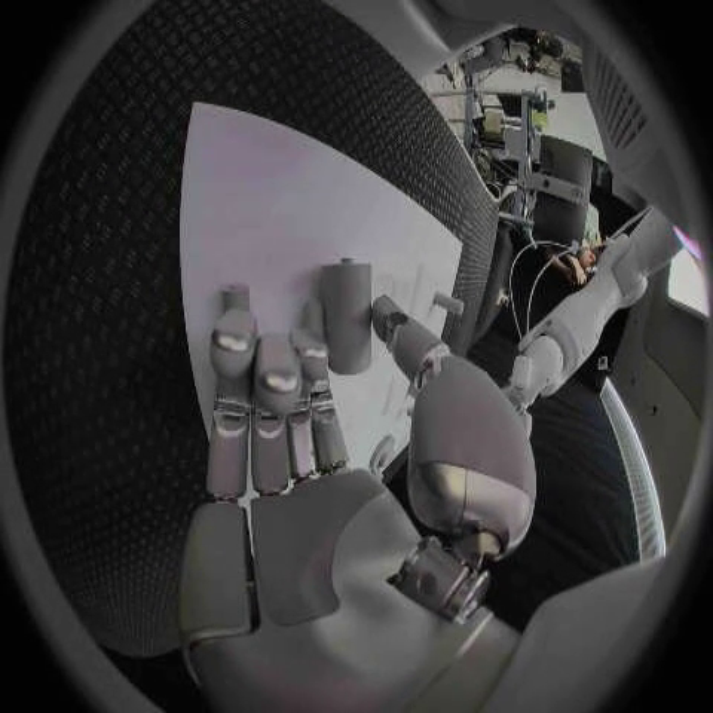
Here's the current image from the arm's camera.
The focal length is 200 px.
<question>what's the real distance pixel (357,236) to pixel (303,235)</question>
<answer>4.8 centimeters</answer>
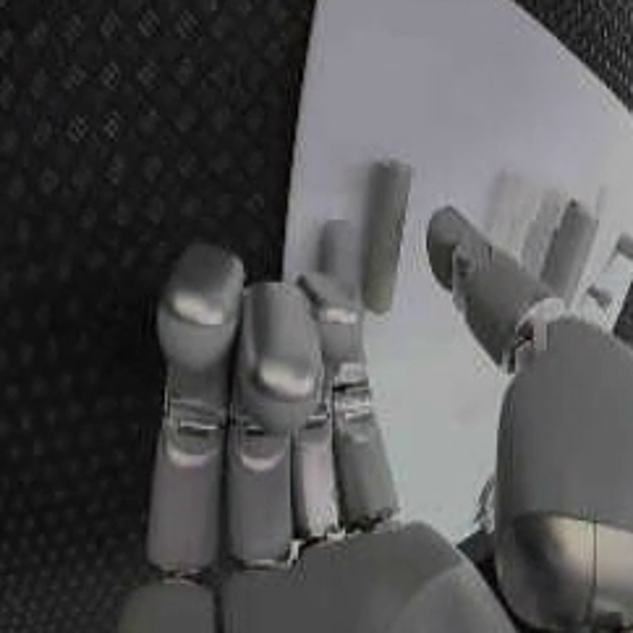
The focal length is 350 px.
<question>what's the real distance pixel (571,270) to pixel (341,90)</question>
<answer>15.6 centimeters</answer>
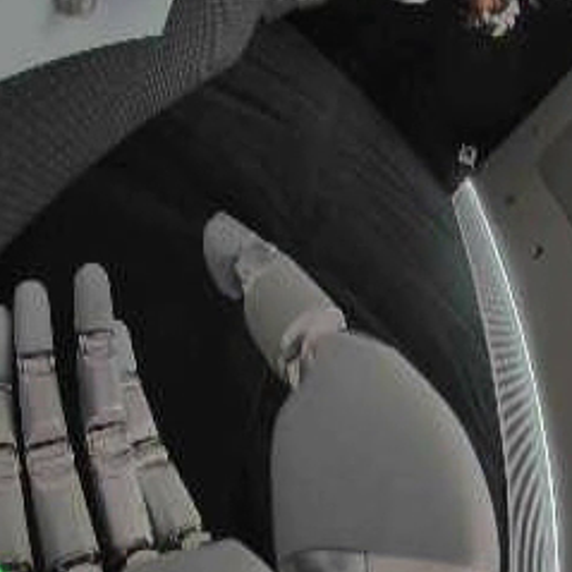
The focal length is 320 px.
<question>what's the real distance pixel (185,82) to pixel (178,61)</question>
<answer>7.4 centimeters</answer>
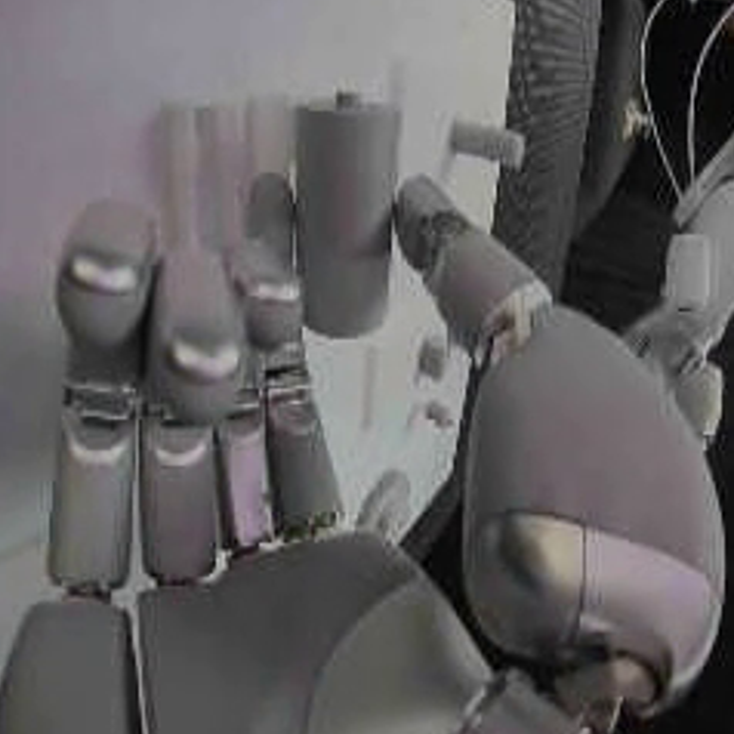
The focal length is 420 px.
<question>what's the real distance pixel (291,72) to pixel (670,346)</question>
<answer>35.5 centimeters</answer>
